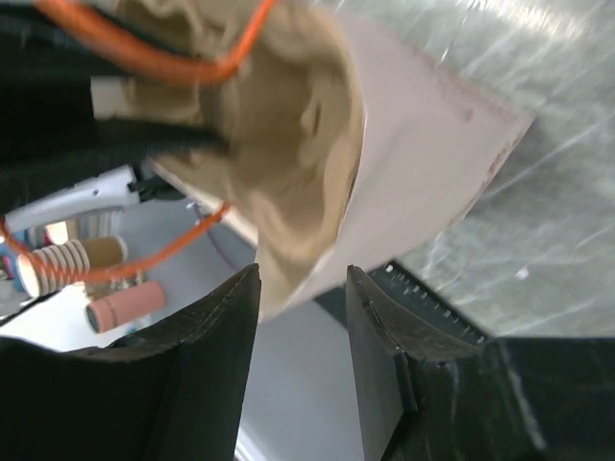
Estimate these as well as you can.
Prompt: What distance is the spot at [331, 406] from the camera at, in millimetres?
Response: Roughly 556 millimetres

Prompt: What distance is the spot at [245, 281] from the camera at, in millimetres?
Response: Roughly 127 millimetres

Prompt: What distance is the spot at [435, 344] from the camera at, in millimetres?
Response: Roughly 74 millimetres

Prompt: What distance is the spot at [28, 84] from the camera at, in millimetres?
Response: Roughly 168 millimetres

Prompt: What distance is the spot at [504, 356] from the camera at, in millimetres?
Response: Roughly 33 millimetres

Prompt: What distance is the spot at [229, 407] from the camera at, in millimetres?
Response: Roughly 103 millimetres

